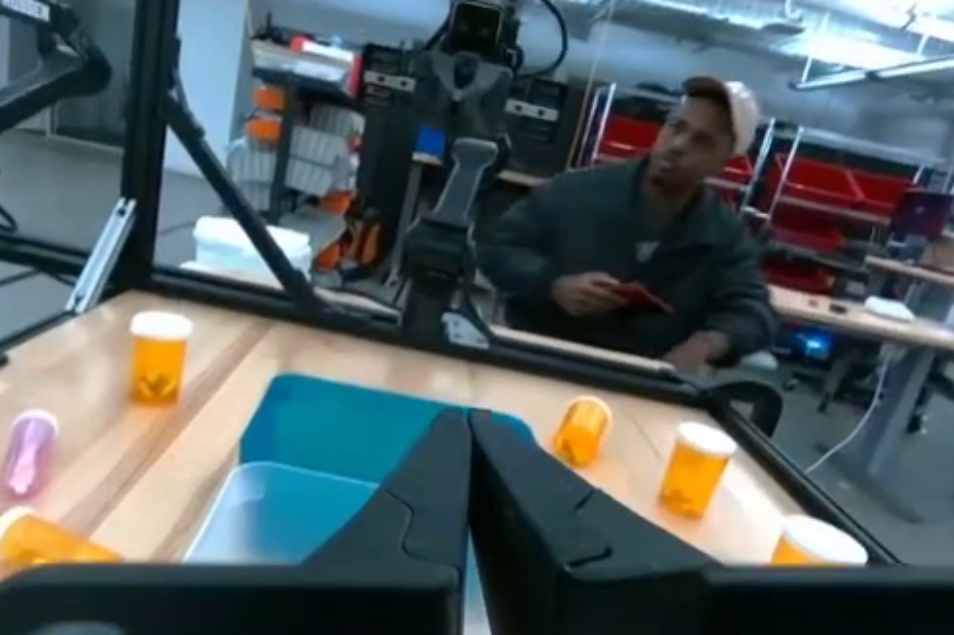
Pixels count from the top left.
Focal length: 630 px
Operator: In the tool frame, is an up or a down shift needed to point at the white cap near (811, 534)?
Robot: down
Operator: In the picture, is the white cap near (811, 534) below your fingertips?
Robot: yes
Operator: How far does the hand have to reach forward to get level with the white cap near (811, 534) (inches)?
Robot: approx. 8.5 in
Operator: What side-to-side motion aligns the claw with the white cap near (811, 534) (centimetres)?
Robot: 24.0 cm right
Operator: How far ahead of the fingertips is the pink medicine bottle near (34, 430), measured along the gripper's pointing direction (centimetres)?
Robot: approx. 25.2 cm
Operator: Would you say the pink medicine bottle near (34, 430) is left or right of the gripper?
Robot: left
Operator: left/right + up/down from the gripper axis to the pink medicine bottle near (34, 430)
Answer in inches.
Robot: 9.6 in left, 5.8 in down
